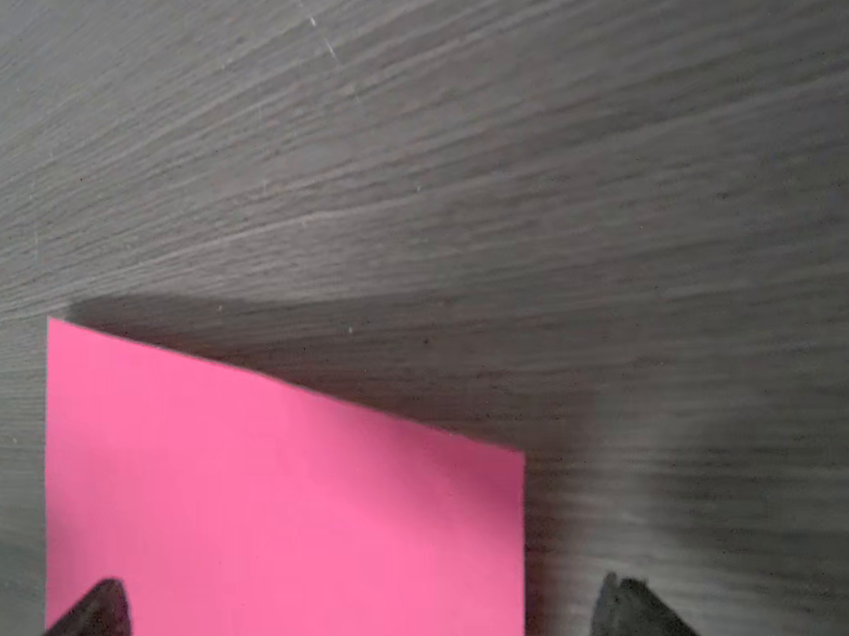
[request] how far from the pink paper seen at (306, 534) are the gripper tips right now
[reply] Looks like 6.9 cm.
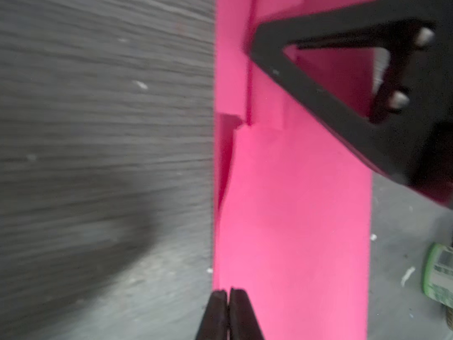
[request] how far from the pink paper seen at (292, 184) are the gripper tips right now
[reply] Looks like 6.2 cm.
